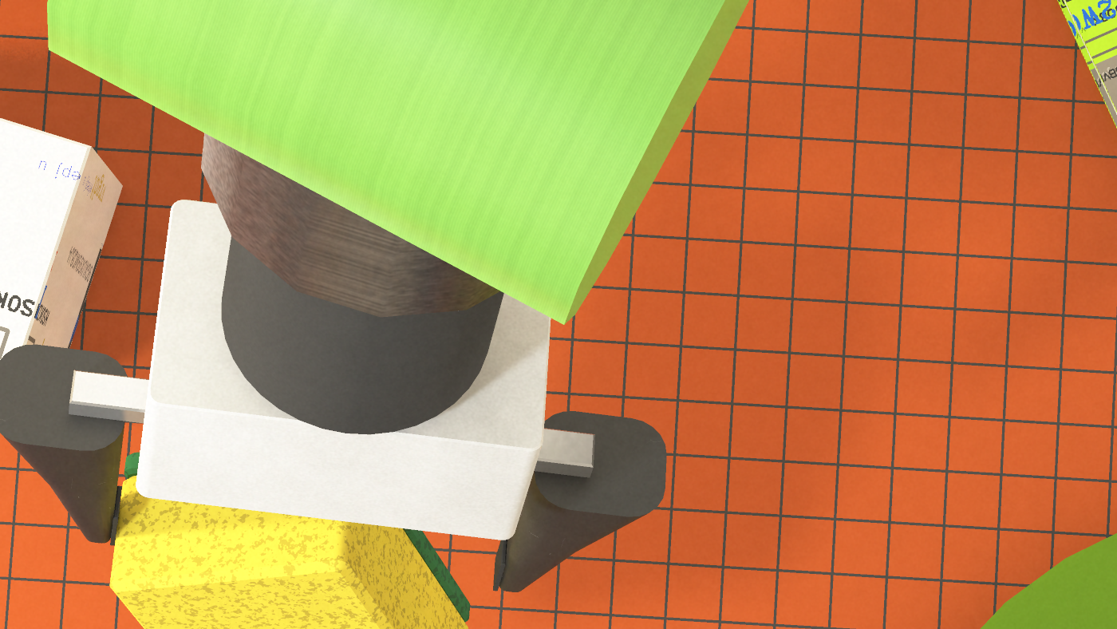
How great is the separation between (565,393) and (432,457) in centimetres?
27.3

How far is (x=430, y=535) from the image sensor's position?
110.2 centimetres

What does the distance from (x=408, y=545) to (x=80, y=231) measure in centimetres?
16.9

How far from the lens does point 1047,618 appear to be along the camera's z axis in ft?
3.562

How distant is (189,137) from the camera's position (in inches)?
43.85

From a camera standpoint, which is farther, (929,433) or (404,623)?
(929,433)

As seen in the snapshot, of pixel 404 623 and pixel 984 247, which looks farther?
pixel 984 247

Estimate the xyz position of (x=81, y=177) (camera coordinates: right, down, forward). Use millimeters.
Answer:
(-129, -37, 1034)

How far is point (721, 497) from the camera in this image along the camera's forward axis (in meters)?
1.104

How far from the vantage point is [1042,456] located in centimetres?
110.5

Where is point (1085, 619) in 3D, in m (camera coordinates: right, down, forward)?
(0.150, 0.087, 1.087)

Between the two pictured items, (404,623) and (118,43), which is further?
(404,623)

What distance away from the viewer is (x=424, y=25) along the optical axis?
0.676 metres

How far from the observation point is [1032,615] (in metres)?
1.085

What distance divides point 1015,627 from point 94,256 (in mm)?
285

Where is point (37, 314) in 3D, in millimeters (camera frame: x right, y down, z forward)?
(-141, 0, 1031)

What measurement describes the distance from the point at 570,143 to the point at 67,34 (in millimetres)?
101

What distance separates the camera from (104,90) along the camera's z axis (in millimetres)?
1115

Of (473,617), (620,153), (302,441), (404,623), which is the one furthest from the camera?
(473,617)

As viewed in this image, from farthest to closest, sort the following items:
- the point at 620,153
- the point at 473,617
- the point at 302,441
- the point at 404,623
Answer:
1. the point at 473,617
2. the point at 404,623
3. the point at 302,441
4. the point at 620,153

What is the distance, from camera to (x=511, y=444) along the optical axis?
2.726 ft

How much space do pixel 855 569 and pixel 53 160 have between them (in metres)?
0.260

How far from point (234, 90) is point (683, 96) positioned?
0.083 m
